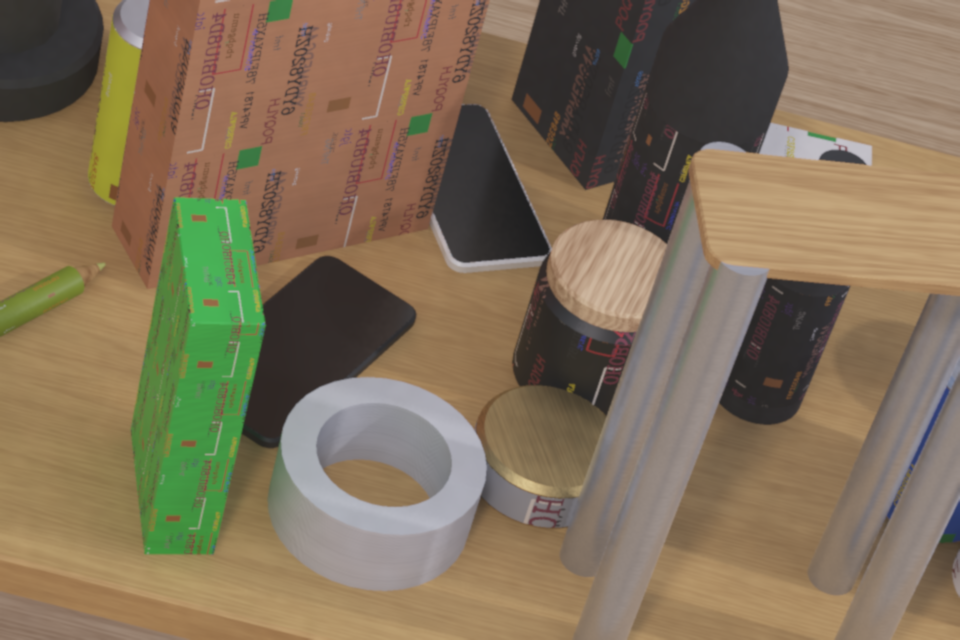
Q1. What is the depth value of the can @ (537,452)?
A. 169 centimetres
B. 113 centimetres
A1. A

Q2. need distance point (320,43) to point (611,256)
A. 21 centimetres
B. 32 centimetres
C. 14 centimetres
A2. A

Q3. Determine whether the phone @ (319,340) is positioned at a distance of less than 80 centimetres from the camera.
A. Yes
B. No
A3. B

